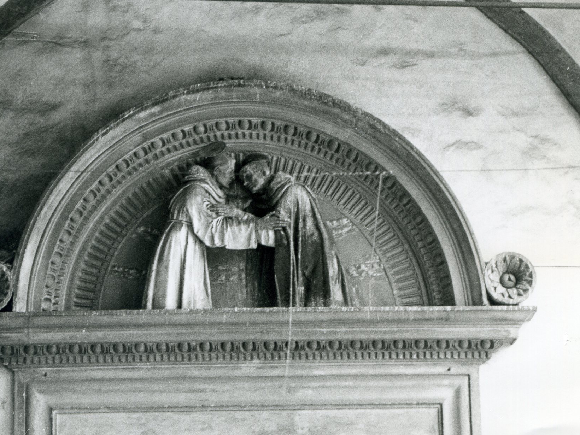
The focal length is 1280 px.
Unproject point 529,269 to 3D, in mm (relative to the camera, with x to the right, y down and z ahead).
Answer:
(1088, 235, 5795)

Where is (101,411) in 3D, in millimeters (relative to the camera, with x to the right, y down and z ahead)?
(-839, 867, 5701)

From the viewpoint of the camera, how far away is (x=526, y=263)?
5.80 m

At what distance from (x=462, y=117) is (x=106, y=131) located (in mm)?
1711

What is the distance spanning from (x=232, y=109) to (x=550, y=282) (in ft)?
5.59

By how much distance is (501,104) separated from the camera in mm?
6221

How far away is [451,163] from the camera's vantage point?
6.13m

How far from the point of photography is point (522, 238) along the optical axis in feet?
19.9

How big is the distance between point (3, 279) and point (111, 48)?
1.26 meters

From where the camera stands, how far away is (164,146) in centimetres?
597

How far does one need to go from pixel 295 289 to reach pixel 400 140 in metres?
0.84

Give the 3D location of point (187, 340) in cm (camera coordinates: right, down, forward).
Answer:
(-45, 55, 566)

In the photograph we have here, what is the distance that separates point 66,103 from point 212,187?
0.83 metres

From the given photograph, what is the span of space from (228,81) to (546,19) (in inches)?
63.4

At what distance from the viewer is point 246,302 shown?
593cm

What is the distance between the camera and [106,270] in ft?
19.4

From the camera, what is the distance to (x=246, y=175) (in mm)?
5953

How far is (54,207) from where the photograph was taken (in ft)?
18.9
